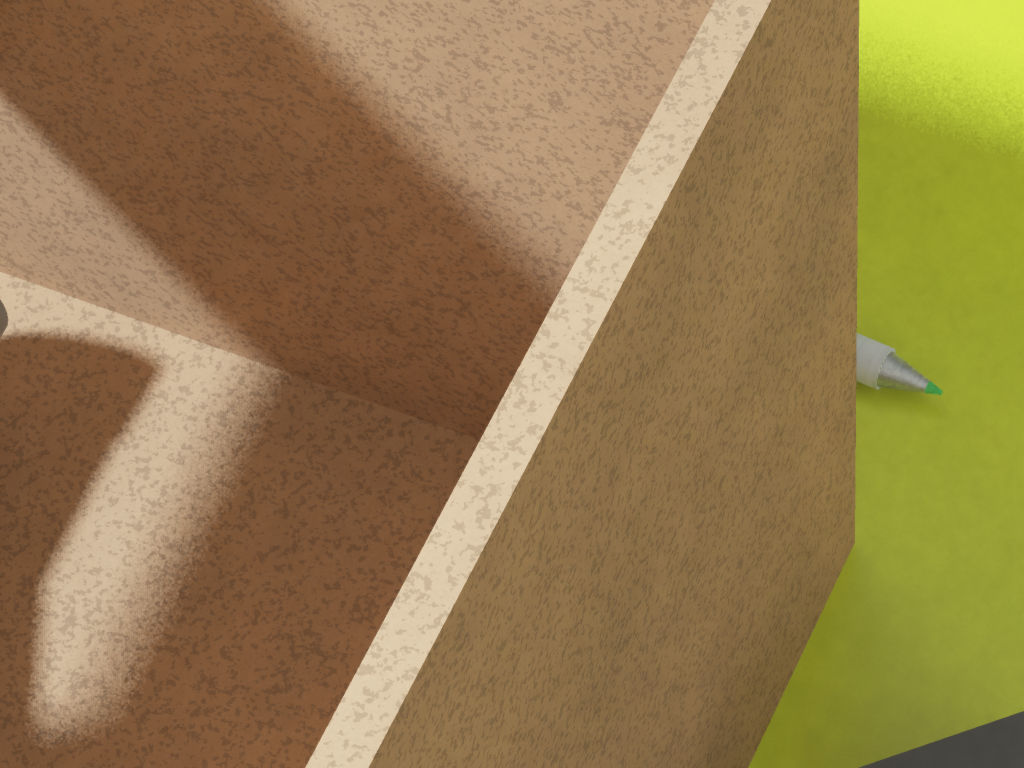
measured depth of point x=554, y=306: 642 millimetres.
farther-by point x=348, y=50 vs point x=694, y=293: 105 millimetres.
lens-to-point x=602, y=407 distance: 656 millimetres.
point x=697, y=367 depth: 703 millimetres.
